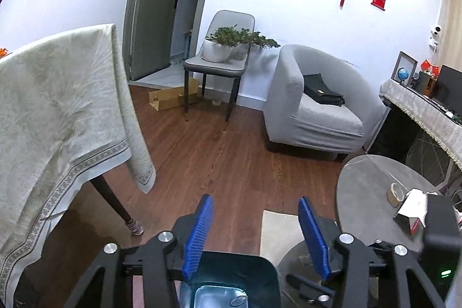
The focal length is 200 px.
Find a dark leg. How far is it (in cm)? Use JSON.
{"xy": [234, 95], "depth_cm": 126.2}
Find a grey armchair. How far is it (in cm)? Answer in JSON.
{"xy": [298, 121], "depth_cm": 108.3}
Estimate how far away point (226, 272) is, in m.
0.507
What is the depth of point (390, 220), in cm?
27.9
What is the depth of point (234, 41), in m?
1.089
